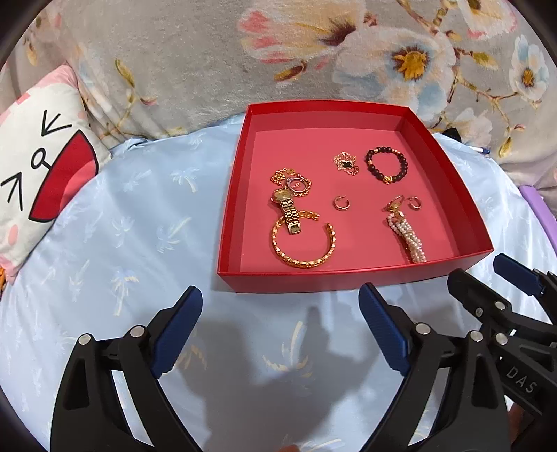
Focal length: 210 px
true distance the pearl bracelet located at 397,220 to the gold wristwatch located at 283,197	119mm
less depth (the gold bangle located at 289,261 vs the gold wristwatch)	the gold bangle
